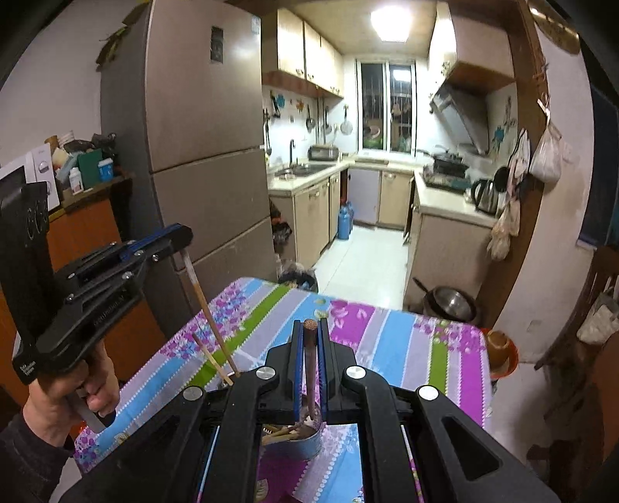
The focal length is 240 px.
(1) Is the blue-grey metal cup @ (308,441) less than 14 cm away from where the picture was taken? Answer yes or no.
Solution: no
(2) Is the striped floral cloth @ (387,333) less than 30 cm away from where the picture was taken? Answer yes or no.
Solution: no
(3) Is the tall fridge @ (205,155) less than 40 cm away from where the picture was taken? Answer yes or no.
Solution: no
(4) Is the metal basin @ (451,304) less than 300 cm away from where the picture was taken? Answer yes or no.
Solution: yes
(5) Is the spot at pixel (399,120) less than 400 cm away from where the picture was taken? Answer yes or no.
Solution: yes
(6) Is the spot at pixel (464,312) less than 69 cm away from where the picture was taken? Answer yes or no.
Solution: no
